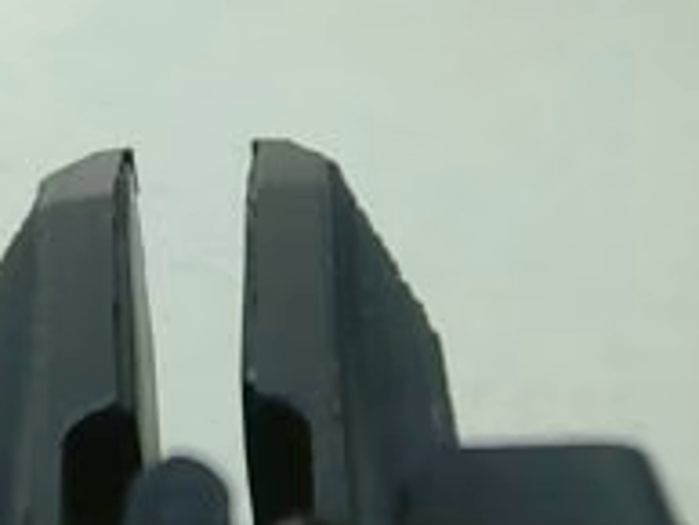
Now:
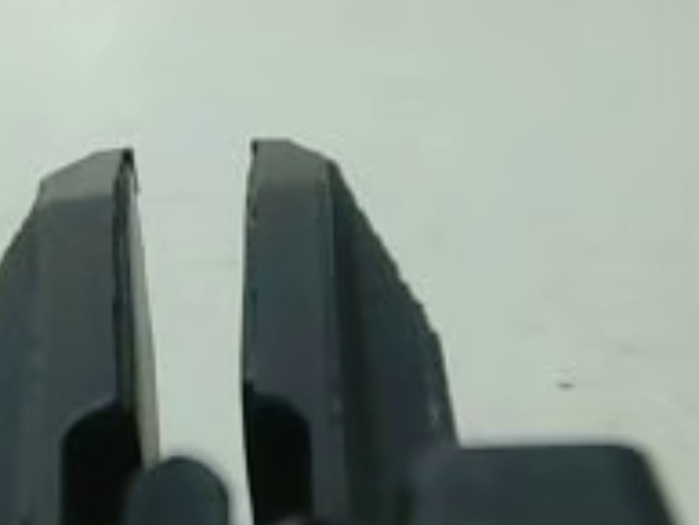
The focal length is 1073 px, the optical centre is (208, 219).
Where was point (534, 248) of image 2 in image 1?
[490, 317]
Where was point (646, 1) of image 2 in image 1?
[606, 96]
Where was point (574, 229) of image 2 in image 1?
[527, 307]
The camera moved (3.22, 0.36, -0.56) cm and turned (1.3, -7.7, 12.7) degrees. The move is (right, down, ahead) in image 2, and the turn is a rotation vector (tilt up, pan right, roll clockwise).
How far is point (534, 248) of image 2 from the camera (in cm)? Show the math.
Match in image 1: (490, 317)
Lens distortion: small
Corrected for the turn = (490, 317) rotated by (-1.3, 7.7, -12.7) degrees = (669, 263)
Parallax in x = 669 - 534 = 135 px
Pixels from centre = 669 - 208 = 461 px
Depth = (focal length * move right - pixels from centre * move ahead) / parallax = (1073 * 3.22 - 461 * (-0.56)) / 135 = (3455.06 - (-258.16)) / 135 = 3713.22 / 135 = 27.5 cm
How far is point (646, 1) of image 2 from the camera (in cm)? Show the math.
Match in image 1: (606, 96)
Lens distortion: small
Corrected for the turn = (606, 96) rotated by (-1.3, 7.7, -12.7) degrees = (740, 8)
Parallax in x = 740 - 646 = 94 px
Pixels from centre = 740 - 208 = 532 px
Depth = (focal length * move right - pixels from centre * move ahead) / parallax = (1073 * 3.22 - 532 * (-0.56)) / 94 = (3455.06 - (-297.92)) / 94 = 3752.98 / 94 = 39.9 cm
